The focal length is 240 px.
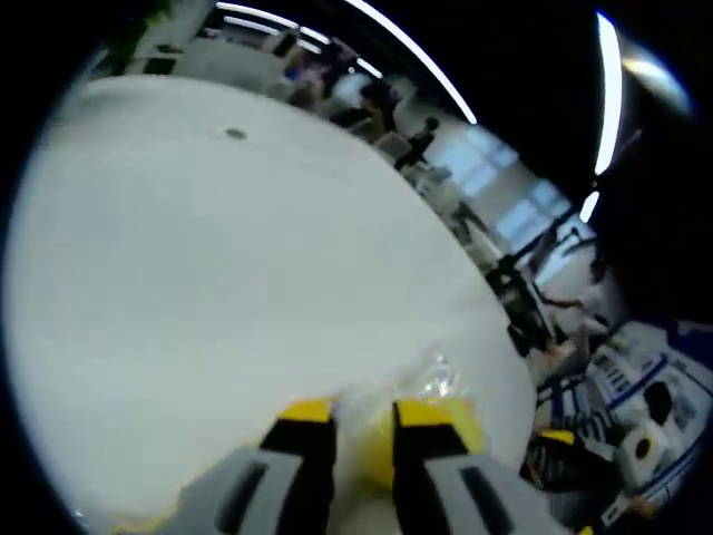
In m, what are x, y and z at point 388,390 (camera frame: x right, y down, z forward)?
(0.016, 0.076, 0.164)

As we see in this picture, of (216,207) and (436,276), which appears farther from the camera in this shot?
(436,276)

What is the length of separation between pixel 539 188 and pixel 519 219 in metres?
0.795

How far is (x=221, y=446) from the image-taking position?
0.244 ft

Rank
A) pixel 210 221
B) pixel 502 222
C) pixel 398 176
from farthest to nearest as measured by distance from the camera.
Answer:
pixel 502 222
pixel 398 176
pixel 210 221

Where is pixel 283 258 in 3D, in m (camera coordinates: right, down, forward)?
(-0.067, -0.025, 0.178)

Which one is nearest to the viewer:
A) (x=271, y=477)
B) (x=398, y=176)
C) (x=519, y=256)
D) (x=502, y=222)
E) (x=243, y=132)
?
(x=271, y=477)

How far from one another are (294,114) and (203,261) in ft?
2.243

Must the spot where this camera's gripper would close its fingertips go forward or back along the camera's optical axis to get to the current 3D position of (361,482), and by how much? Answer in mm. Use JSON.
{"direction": "back", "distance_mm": 21}

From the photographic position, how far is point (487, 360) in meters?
0.314

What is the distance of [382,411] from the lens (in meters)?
0.148

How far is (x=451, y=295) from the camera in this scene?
14.47 inches

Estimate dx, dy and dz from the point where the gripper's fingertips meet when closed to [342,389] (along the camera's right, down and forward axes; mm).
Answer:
(-13, 14, 16)

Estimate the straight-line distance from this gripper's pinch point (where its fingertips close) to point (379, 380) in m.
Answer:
0.045

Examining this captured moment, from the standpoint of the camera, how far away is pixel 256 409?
99 mm

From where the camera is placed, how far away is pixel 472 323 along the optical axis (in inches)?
14.09

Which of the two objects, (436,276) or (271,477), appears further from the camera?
(436,276)

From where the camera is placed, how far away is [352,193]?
36.7cm

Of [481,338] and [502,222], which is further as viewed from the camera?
[502,222]

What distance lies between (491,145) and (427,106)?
194.9 cm

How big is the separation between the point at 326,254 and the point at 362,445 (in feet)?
0.542

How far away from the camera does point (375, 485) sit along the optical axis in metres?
0.106

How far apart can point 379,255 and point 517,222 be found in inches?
174.84

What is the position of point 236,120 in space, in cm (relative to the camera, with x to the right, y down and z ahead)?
(-23.2, -30.1, 28.5)

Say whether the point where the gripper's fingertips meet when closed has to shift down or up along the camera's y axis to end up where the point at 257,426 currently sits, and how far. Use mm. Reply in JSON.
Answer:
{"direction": "down", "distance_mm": 18}

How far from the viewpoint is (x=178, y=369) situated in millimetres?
82

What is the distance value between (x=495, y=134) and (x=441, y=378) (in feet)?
17.659
